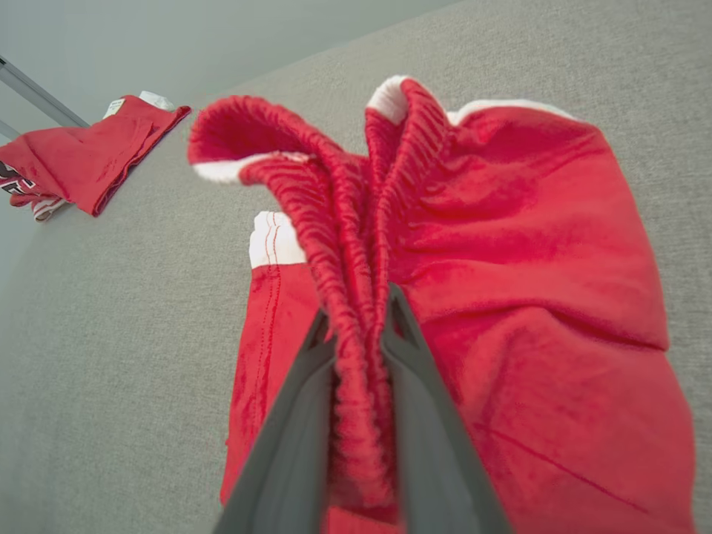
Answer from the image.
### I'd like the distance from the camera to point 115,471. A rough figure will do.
23 cm

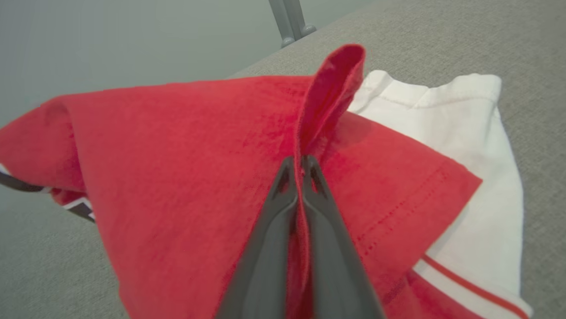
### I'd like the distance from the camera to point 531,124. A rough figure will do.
13 cm

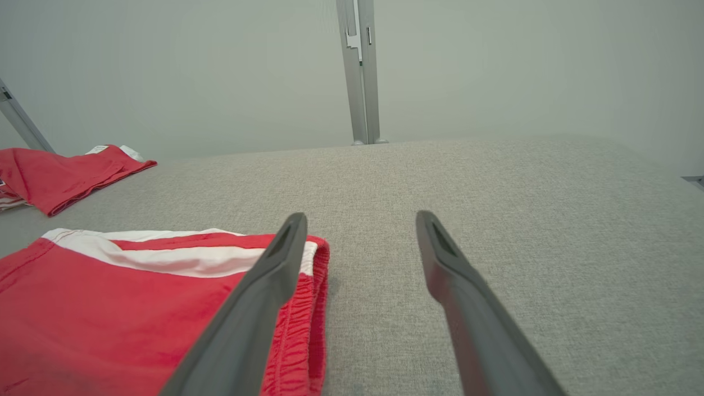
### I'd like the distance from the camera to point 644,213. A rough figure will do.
26 cm

